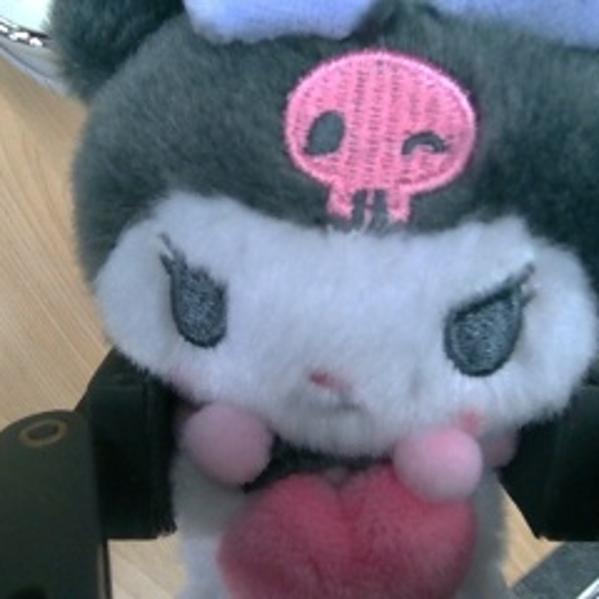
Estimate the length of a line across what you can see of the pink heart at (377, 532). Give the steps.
True size ≈ 3.0 cm
Endpoints: (228, 532), (472, 532)
Size in the image = 472 - 228 = 244 px
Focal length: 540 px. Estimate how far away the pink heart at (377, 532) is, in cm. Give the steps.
Distance from the camera = focal length · true size / size in the image = 540 · 3.0 / 244 = 6.6 cm
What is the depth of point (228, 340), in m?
0.064
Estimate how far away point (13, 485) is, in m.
0.059
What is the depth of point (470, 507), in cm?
6.8
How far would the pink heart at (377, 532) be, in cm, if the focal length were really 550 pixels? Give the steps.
Distance from the camera = focal length · true size / size in the image = 550 · 3.0 / 244 = 6.8 cm
